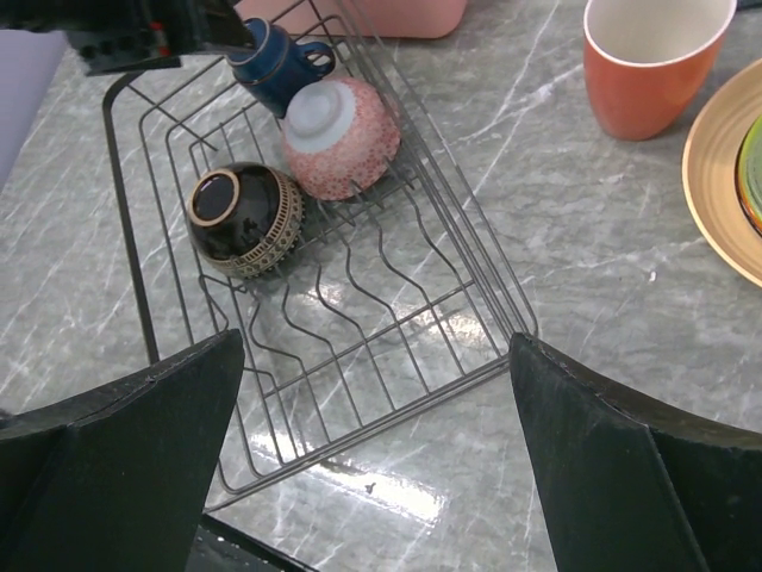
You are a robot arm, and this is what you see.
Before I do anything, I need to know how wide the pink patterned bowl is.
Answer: about 9.6 centimeters
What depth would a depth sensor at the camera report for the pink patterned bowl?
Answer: about 38.5 centimeters
